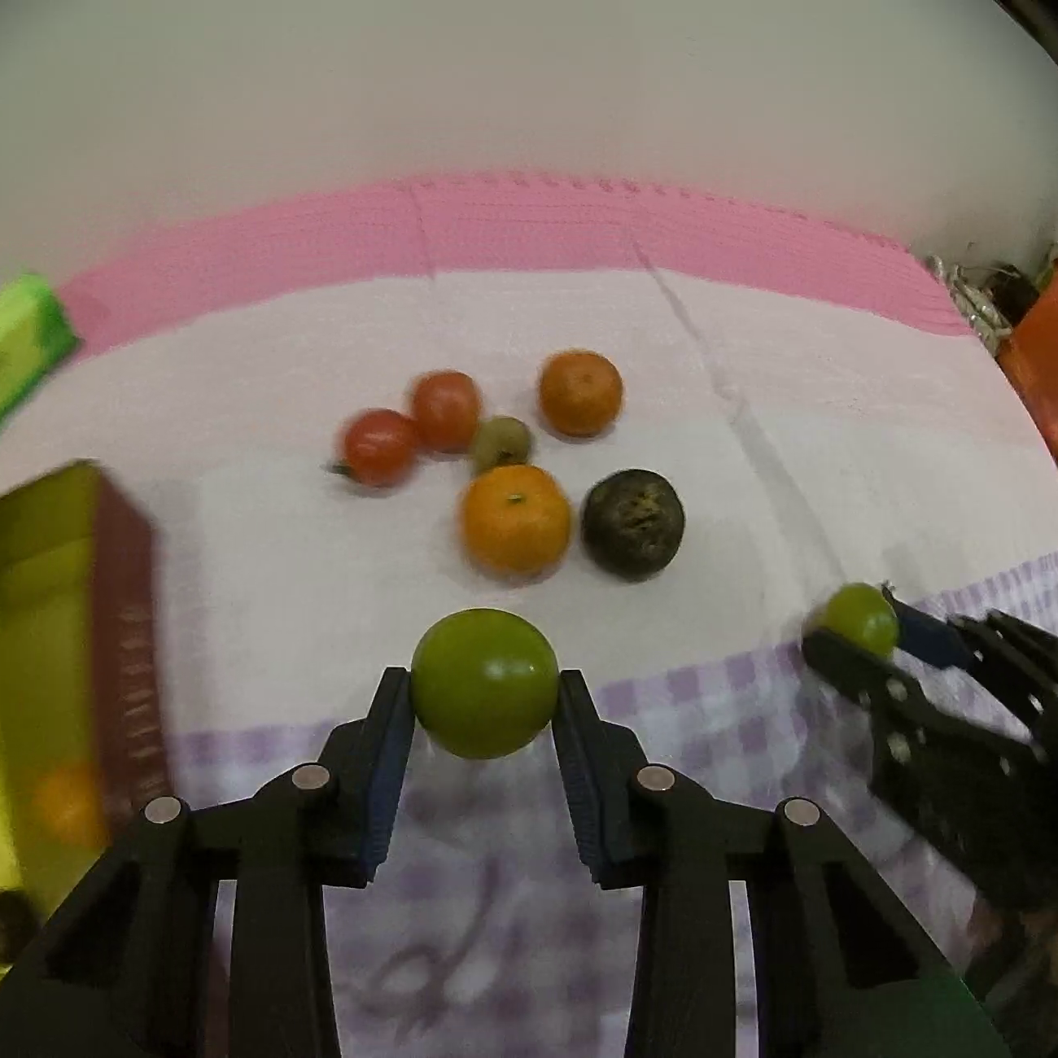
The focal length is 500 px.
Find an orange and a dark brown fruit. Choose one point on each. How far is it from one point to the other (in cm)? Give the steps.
Orange: pixel (516, 519), depth: about 16.7 cm
Dark brown fruit: pixel (633, 519), depth: about 17.5 cm
Difference across the image: about 4.3 cm
Depth difference = 17.5 - 16.7 = 0.8 cm
Distance = sqrt(difference across the image^2 + depth difference^2) = sqrt(4.3^2 + 0.8^2) = 4.4 cm
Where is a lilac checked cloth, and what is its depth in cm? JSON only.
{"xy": [484, 942], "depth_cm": 13.0}
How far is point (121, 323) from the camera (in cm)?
26.0
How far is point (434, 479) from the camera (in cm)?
20.6
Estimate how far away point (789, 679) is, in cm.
17.3
